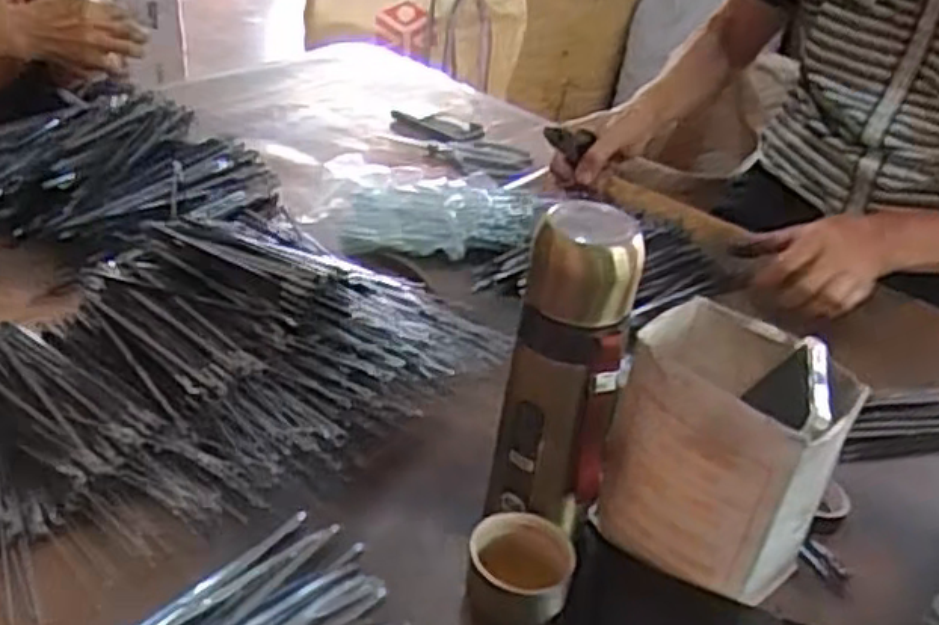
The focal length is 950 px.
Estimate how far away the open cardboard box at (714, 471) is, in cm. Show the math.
Endpoints: (770, 324), (667, 574)
Real span ≈ 17.4 cm
Apparent span = √((770 − 667)² + (574 − 324)²) = 270 px
Distance from the camera = focal length × real span ÷ apparent span = 950 × 17.4 ÷ 270 = 61.2 cm
